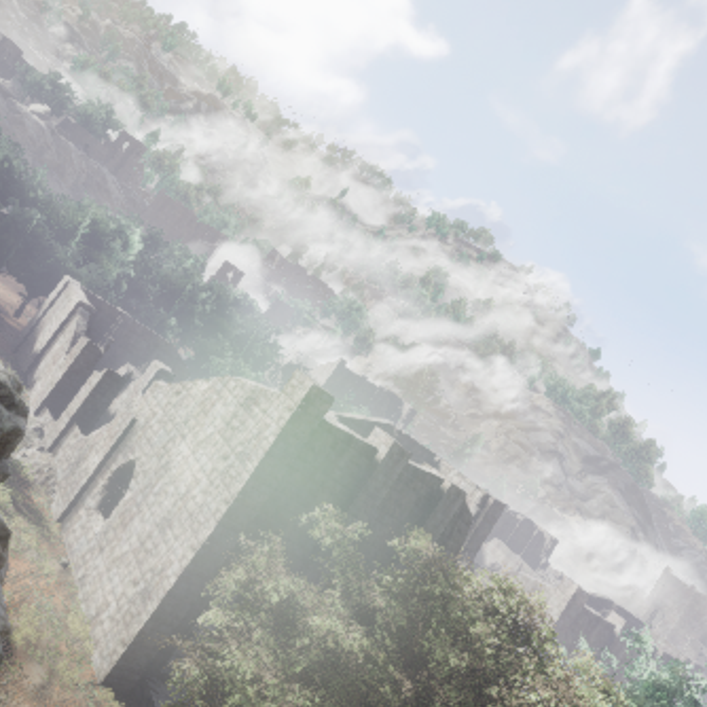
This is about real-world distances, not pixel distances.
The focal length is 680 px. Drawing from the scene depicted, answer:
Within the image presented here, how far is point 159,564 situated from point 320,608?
13453 millimetres

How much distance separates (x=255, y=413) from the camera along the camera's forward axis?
2691 cm

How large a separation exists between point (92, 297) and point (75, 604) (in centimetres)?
2660

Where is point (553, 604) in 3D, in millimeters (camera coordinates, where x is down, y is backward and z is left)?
(16125, -50658, -12995)

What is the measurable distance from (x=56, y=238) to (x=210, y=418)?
120 ft

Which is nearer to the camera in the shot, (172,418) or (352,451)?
(352,451)

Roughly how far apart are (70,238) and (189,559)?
1611 inches

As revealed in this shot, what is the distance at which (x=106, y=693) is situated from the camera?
24797 millimetres

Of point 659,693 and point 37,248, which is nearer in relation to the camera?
point 659,693

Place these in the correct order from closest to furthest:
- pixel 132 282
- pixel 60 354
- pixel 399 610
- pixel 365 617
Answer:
pixel 399 610, pixel 365 617, pixel 60 354, pixel 132 282

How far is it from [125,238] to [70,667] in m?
47.6

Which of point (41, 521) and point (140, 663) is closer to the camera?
point (140, 663)

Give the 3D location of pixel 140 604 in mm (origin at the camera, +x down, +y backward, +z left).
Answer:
(8806, -25668, 7805)

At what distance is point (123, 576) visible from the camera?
90.3 ft

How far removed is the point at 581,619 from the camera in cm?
5113

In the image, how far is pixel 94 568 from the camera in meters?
29.1

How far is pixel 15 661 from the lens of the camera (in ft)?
72.9

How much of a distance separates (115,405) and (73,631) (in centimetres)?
2064

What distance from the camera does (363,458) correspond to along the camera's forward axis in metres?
28.2

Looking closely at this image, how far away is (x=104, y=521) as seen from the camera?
102 ft

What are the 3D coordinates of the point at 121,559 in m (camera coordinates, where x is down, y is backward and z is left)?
(8.04, -28.14, 9.42)

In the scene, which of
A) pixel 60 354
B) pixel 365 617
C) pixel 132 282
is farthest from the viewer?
pixel 132 282

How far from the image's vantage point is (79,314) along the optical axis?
43436mm
